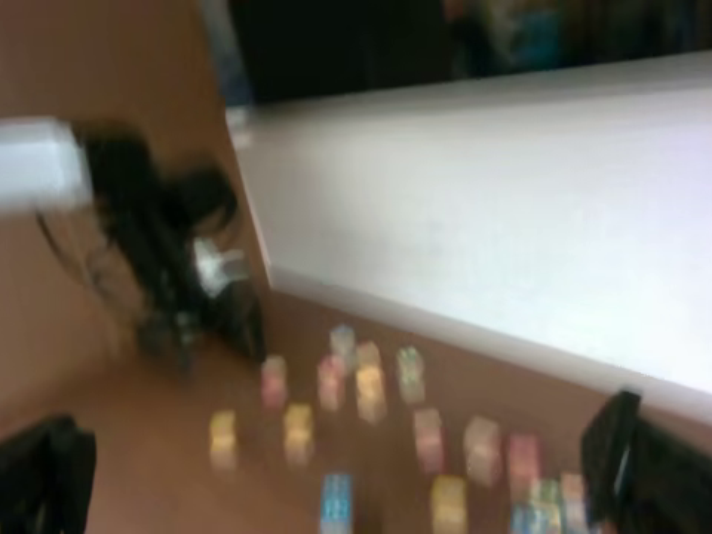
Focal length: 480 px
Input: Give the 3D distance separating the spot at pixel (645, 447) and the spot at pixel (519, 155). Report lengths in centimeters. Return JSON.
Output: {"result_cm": 64.1}
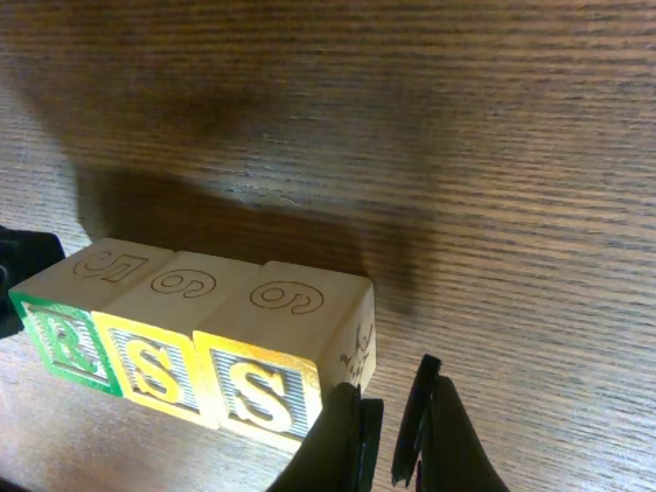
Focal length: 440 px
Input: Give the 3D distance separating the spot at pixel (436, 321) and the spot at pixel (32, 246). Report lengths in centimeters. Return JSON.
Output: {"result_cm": 11.6}
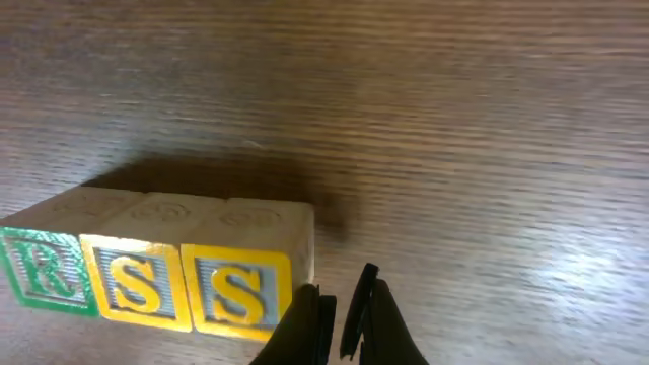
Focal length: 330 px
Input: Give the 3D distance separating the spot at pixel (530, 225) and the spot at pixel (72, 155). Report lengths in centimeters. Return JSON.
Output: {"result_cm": 15.7}
